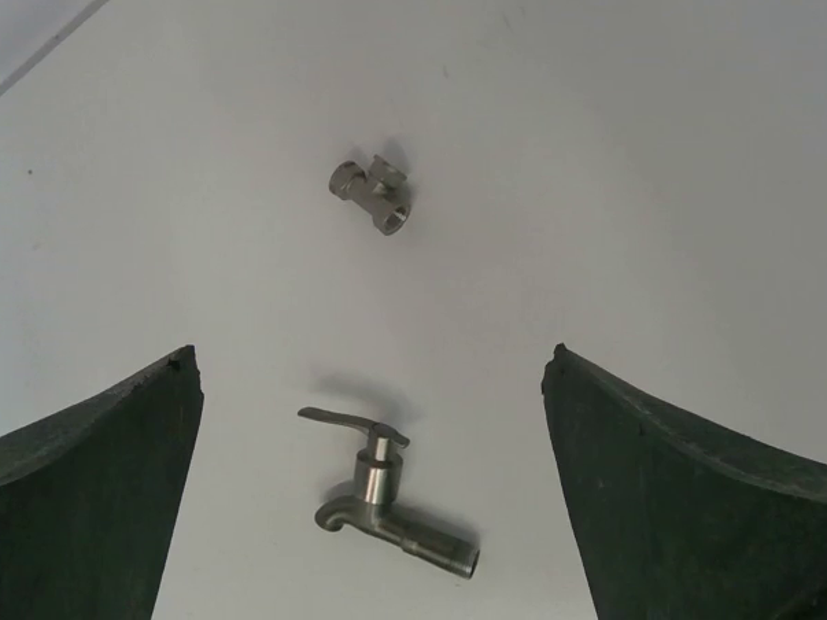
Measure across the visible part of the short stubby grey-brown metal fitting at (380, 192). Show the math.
Physical size ≈ 5.7 cm
Edge pixels: (343, 163), (408, 215)
Size in pixels = sqrt((408 - 343)^2 + (215 - 163)^2) = 83 px
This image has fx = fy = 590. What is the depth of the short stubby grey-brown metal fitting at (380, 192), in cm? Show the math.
Distance = focal length * physical size / size in pixels = 590 * 5.7 / 83 = 40.5 cm
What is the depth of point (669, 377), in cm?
32.3
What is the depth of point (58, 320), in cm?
52.7
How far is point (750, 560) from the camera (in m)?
0.07
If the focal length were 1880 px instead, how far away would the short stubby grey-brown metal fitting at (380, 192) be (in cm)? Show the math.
Distance = focal length * physical size / size in pixels = 1880 * 5.7 / 83 = 129.1 cm
